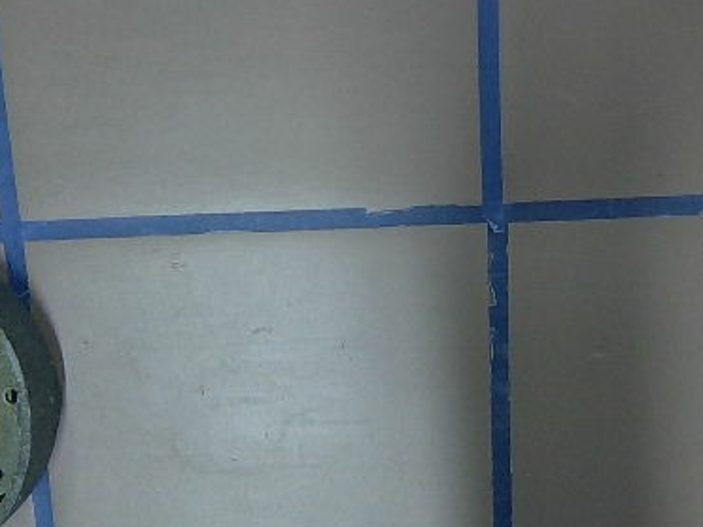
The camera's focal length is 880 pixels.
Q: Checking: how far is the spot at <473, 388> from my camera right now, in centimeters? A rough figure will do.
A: 44 centimeters
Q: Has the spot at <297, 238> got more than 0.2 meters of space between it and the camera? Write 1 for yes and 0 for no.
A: 1
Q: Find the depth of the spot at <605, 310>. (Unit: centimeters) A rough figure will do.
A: 43 centimeters
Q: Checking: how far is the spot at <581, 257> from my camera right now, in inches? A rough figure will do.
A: 17 inches
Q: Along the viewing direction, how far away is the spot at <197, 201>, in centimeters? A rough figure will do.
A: 43 centimeters
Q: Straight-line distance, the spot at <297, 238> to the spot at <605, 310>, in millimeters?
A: 156 millimeters
